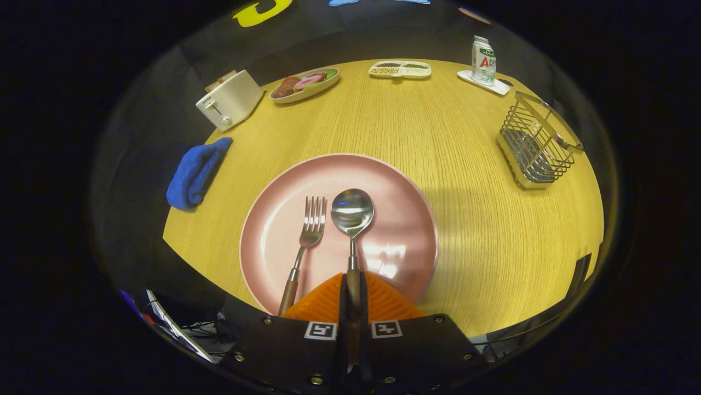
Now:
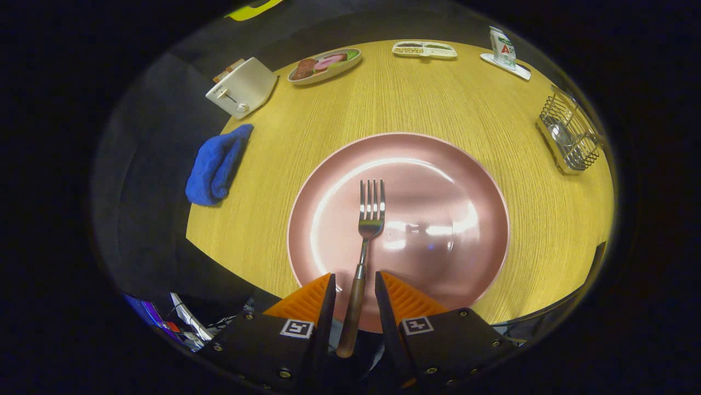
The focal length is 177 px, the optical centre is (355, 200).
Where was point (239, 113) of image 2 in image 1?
[222, 126]
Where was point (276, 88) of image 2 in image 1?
[259, 104]
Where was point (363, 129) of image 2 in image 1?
[320, 150]
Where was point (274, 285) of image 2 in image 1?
[231, 285]
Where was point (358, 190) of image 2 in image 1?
[304, 204]
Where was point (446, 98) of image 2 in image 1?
[404, 119]
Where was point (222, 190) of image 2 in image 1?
[197, 196]
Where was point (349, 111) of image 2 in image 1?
[312, 132]
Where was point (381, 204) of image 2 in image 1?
[322, 217]
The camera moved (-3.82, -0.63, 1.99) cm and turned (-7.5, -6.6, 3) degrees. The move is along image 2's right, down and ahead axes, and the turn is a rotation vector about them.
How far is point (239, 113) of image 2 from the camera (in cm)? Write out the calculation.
In image 1: (222, 126)
Lens distortion: too large to triangulate
Depth by eye ≈ 31.0 cm
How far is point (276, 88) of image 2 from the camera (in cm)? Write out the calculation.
In image 1: (259, 104)
Lens distortion: too large to triangulate
Depth by eye ≈ 35.4 cm
